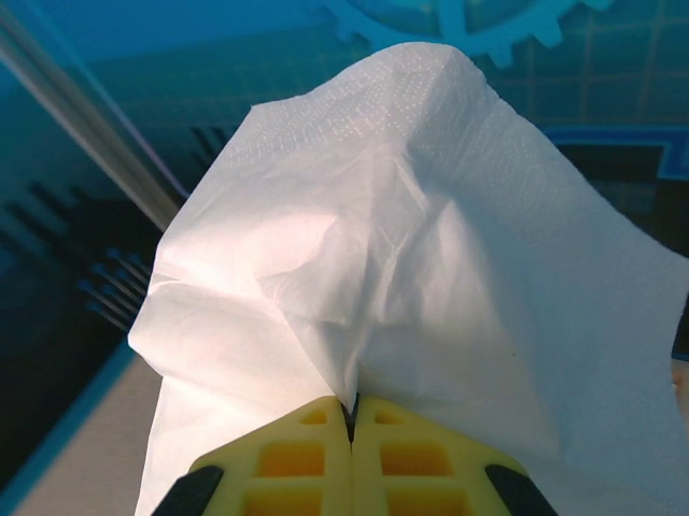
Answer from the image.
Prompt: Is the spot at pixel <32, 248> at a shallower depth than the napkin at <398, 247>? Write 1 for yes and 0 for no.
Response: 0

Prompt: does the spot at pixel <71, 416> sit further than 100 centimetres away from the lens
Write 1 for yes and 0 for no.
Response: 0

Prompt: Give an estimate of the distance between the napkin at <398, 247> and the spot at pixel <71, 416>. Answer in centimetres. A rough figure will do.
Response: 83

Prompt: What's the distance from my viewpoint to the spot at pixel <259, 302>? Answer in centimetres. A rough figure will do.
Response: 11

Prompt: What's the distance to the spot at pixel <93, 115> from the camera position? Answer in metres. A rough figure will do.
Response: 0.66

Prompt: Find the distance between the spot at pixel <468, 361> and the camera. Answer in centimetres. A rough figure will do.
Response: 10

